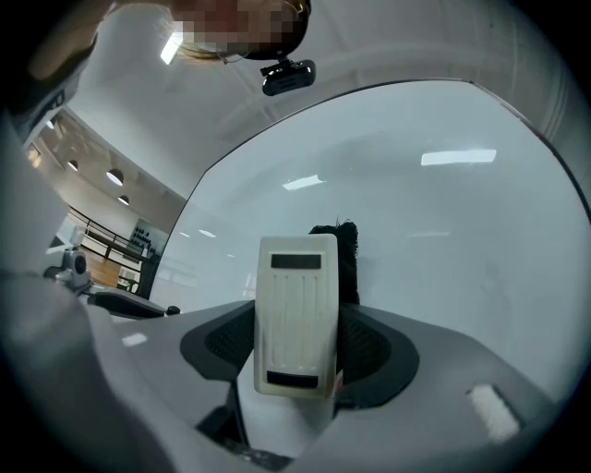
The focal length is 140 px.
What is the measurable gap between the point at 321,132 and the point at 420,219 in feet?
0.809

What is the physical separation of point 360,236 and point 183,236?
530 millimetres

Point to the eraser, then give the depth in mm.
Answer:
(296, 315), 74 mm

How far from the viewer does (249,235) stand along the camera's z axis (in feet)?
0.677

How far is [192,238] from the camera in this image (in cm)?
34.0

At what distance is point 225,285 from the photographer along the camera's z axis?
0.611ft

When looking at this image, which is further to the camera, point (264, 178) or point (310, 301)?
point (264, 178)

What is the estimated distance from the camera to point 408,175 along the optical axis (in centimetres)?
11.6

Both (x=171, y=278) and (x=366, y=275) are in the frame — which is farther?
(x=171, y=278)

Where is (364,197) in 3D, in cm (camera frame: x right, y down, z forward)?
(7.0, -3.9, 13.4)

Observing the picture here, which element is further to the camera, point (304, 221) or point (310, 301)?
point (304, 221)

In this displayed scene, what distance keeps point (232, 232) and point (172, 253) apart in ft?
1.244

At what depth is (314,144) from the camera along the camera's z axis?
0.231 m

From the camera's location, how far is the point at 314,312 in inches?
2.90

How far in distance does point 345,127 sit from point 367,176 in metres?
0.147

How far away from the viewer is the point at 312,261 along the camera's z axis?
0.085 meters

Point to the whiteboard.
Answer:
(443, 231)

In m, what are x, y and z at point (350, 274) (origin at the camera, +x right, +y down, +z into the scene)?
(0.040, 0.030, 0.099)

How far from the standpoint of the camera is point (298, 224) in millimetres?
164
